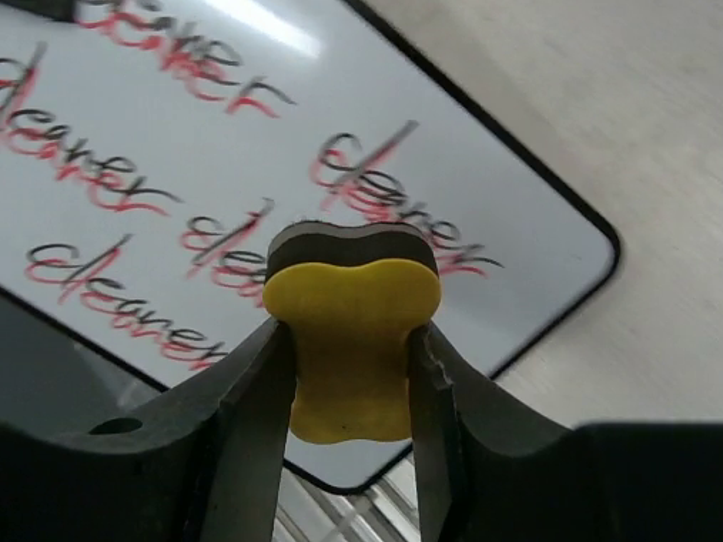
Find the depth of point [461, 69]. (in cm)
28.5 centimetres
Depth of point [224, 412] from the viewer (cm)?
8.4 centimetres
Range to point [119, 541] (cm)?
5.3 centimetres
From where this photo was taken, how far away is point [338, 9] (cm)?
20.9 centimetres
